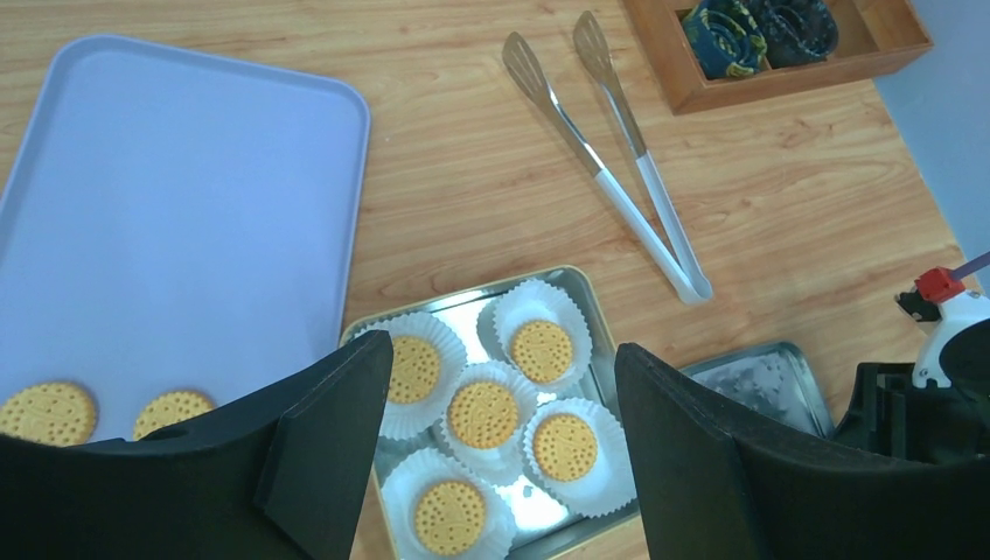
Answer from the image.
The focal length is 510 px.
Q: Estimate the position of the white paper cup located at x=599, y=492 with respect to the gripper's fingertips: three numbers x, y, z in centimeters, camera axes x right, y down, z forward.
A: [7.2, 13.6, 22.4]
